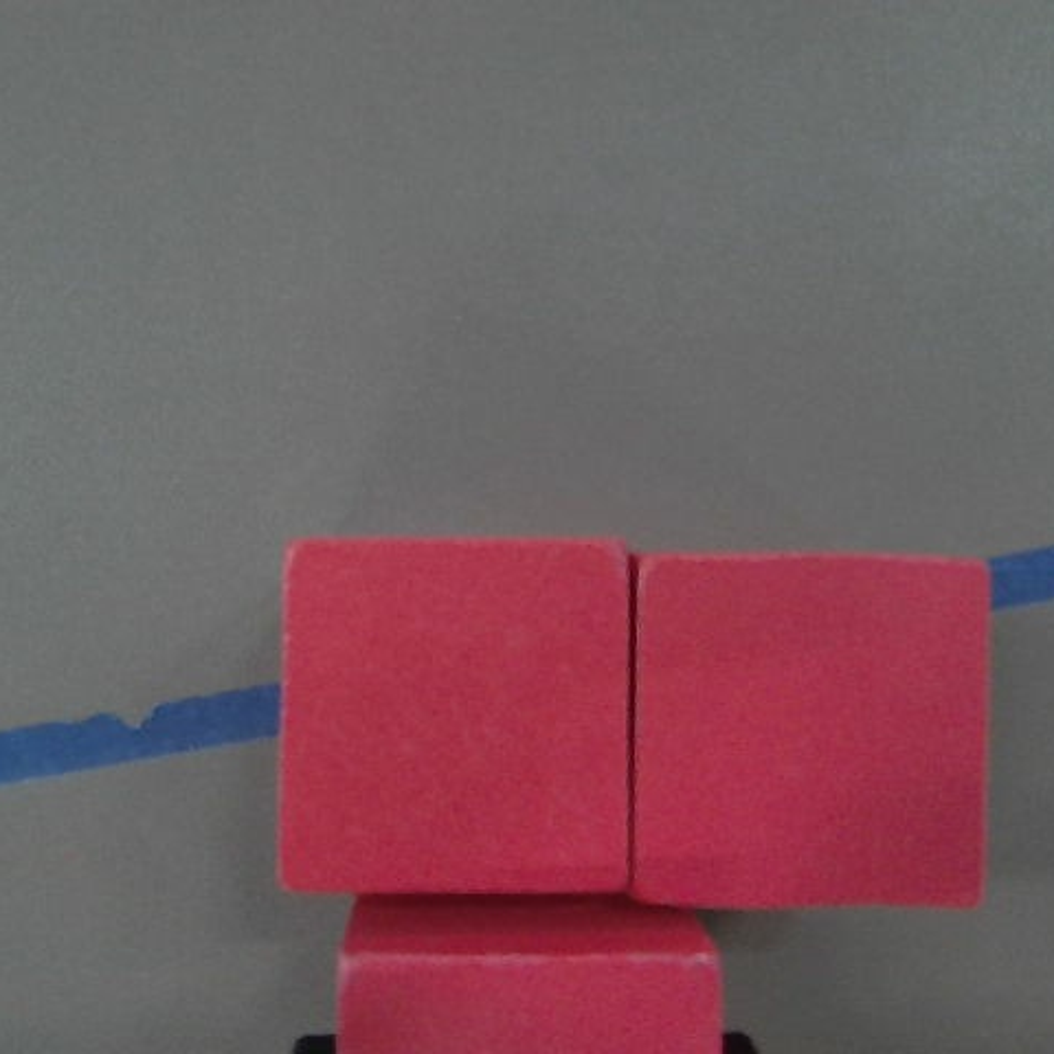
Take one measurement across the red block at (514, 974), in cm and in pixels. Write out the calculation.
Actual size ≈ 5.2 cm
Opposite edges: (339, 974), (719, 974)
Apparent size = 719 − 339 = 380 px
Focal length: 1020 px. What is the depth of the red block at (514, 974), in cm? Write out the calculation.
Depth = focal length × actual size / apparent size = 1020 × 5.2 / 380 = 14.0 cm
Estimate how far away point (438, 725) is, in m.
0.145
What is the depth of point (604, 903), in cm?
15.5
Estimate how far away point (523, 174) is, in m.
0.198
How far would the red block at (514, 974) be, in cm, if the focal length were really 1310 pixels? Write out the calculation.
Depth = focal length × actual size / apparent size = 1310 × 5.2 / 380 = 17.9 cm
